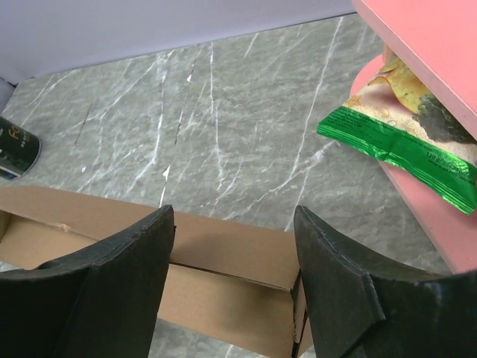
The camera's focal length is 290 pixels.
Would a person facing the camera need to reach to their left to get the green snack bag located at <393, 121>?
Yes
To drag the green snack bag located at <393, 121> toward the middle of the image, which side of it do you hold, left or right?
Left
